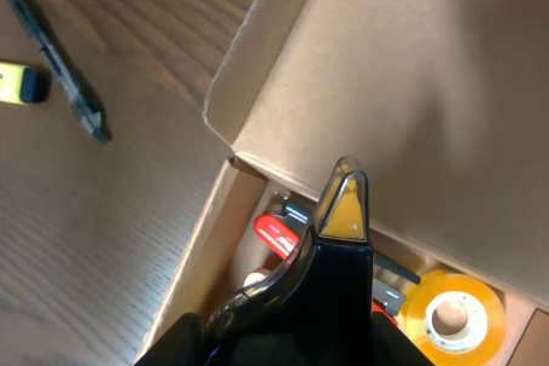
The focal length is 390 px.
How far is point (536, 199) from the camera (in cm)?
14.5
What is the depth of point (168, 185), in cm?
26.1
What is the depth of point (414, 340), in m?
0.228
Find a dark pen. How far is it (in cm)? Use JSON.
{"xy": [83, 102], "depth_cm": 25.9}
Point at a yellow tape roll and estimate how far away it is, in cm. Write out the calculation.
Location: (459, 348)
Edge pixels: (420, 284), (492, 356)
Span in pixels = √((492 − 420)² + (356 − 284)²) = 102 px
Real span ≈ 5.6 cm
Distance = focal length × real span / span in pixels = 390 × 5.6 / 102 = 21.4 cm
